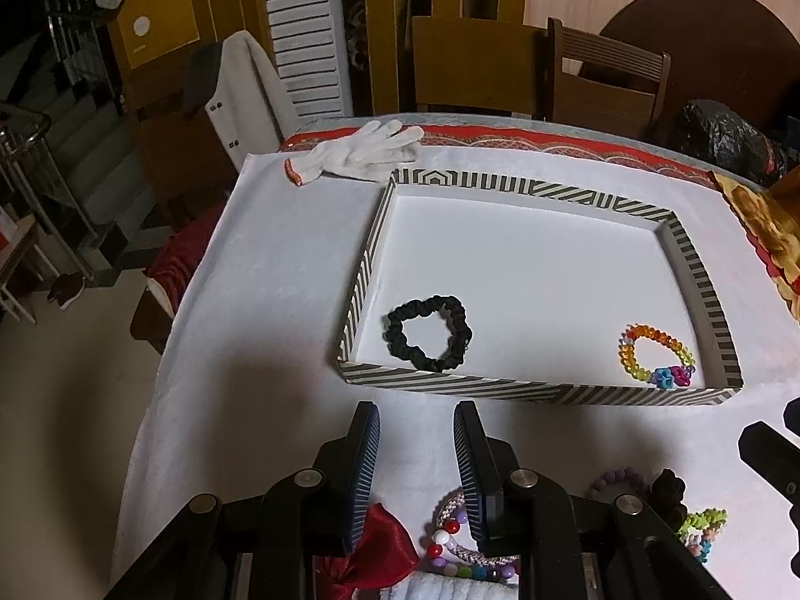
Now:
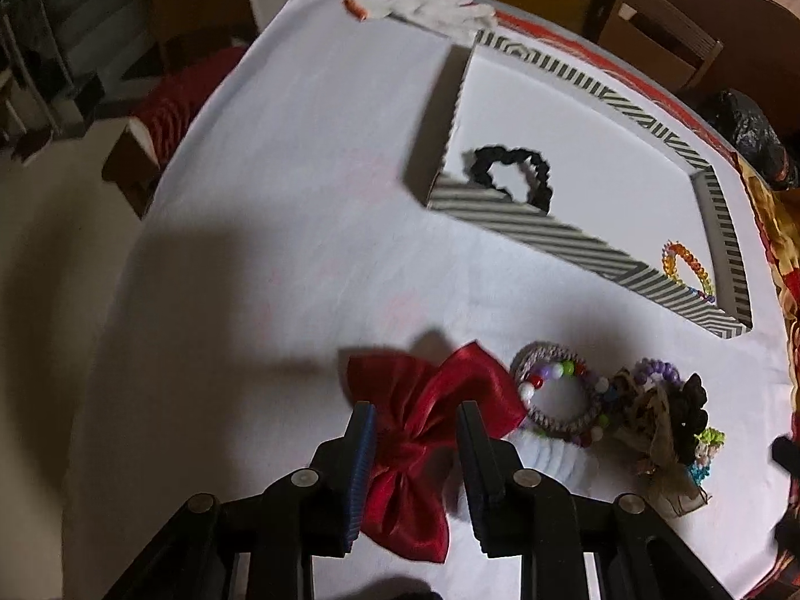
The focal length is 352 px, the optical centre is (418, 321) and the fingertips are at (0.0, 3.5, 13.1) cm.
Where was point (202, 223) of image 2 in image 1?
[185, 416]
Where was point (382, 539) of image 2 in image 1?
out of view
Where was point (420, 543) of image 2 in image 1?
out of view
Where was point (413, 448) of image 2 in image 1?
[338, 587]
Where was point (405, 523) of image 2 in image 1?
out of view
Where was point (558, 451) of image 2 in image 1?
[462, 592]
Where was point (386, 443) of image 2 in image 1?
[320, 583]
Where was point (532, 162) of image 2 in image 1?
[447, 308]
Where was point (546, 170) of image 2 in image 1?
[461, 312]
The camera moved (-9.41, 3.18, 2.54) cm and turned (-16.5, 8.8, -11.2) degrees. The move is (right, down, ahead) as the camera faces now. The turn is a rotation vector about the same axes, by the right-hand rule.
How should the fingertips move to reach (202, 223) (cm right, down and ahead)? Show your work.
Same point in image 1: (185, 416)
Lens distortion: too large to triangulate
Depth by eye ≈ 18.1 cm
Right of the camera ≈ -13.3 cm
Down from the camera ≈ -6.0 cm
From the fingertips = (right, down, depth) - fingertips = (-13.3, -6.0, 18.1) - (0.0, 3.5, 13.1) = (-13.3, -9.5, 5.0) cm
Between the fingers? no
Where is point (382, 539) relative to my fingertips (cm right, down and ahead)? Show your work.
Same point in image 1: out of view, so can't triangulate
Depth by eye ≈ 14.1 cm
Right of the camera ≈ -1.7 cm
Down from the camera ≈ 10.1 cm
From the fingertips = (right, down, depth) - fingertips = (-1.7, 10.1, 14.1) - (0.0, 3.5, 13.1) = (-1.7, 6.6, 1.0) cm
Between the fingers? no
